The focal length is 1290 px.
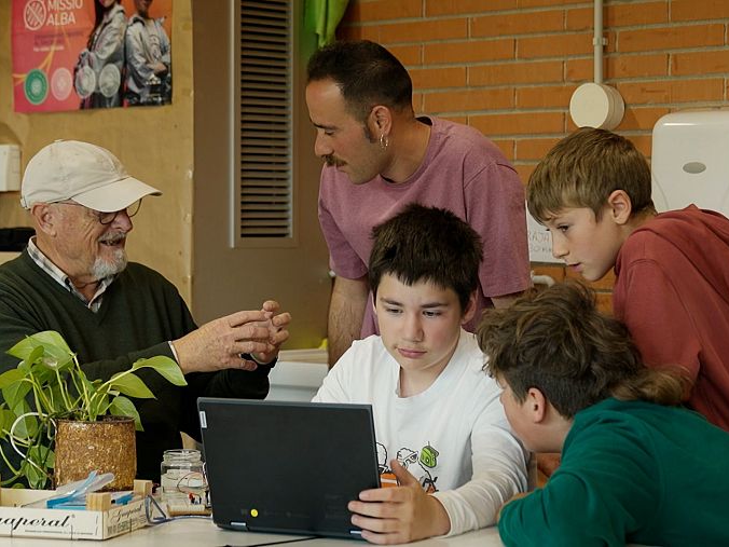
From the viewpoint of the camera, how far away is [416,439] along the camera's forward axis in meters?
2.28

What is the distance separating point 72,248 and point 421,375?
0.95 meters

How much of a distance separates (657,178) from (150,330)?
5.21 feet

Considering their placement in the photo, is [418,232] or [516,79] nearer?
[418,232]

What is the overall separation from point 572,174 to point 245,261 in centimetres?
230

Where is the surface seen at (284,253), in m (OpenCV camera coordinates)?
(-0.28, -0.07, 4.47)

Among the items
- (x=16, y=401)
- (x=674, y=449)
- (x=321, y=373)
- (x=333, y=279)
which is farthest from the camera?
(x=333, y=279)

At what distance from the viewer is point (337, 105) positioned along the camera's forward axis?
9.60 ft

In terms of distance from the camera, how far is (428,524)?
6.28ft

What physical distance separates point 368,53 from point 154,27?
1512mm

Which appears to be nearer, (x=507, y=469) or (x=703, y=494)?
(x=703, y=494)

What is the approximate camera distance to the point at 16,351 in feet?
6.96

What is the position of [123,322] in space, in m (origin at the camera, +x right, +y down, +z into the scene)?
(-0.55, 0.11, 2.96)

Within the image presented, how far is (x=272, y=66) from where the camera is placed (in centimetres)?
439

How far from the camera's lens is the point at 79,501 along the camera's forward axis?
1.97 m

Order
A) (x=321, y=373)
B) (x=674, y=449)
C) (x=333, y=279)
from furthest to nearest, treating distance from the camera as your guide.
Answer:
(x=333, y=279) > (x=321, y=373) > (x=674, y=449)

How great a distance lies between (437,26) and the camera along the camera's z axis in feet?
14.8

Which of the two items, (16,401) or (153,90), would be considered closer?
(16,401)

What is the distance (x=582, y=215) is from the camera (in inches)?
85.7

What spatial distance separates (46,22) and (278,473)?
3.09 m

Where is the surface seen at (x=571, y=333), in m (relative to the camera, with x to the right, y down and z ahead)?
(0.31, 0.09, 1.95)

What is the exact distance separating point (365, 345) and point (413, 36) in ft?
7.61

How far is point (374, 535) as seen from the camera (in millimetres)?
1890
